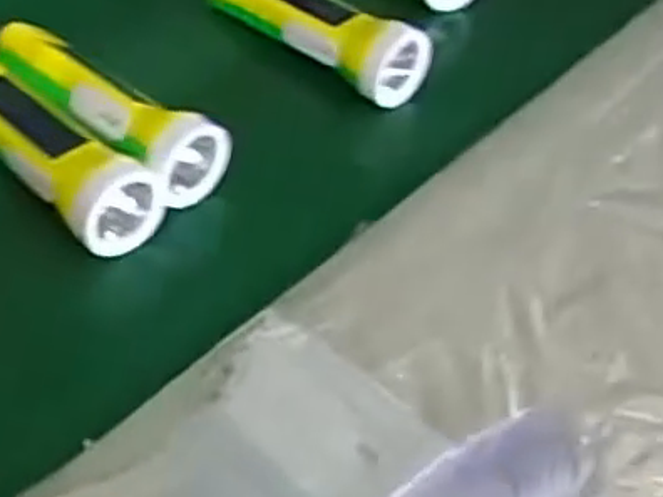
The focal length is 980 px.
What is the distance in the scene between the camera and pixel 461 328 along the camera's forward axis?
534 millimetres

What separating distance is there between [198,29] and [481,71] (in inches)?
9.36

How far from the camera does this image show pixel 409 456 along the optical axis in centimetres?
47.0

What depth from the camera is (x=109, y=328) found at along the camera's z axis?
54.2cm

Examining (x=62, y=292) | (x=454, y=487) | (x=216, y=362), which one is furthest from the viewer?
(x=62, y=292)

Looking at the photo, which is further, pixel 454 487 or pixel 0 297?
pixel 0 297

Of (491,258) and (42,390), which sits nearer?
(42,390)

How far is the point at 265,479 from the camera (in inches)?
17.85

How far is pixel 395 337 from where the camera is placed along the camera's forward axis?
0.52 m

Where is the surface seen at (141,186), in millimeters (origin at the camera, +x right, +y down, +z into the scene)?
(-105, -34, 533)

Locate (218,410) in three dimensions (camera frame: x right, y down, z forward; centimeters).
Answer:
(-5.5, 8.0, 47.7)

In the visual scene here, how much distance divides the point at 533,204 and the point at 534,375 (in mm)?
131

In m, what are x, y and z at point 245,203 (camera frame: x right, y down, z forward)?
(-0.058, -0.031, 0.661)

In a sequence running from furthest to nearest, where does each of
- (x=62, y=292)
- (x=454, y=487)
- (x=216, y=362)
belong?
1. (x=62, y=292)
2. (x=216, y=362)
3. (x=454, y=487)

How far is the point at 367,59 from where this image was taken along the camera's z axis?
64.3 centimetres

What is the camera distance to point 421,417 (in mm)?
489

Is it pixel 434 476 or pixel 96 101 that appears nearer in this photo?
pixel 434 476

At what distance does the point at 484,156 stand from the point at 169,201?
207 millimetres

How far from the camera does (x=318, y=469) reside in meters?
0.46

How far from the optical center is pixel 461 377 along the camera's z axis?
1.673ft

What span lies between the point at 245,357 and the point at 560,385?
0.16m

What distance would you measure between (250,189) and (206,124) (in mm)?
103
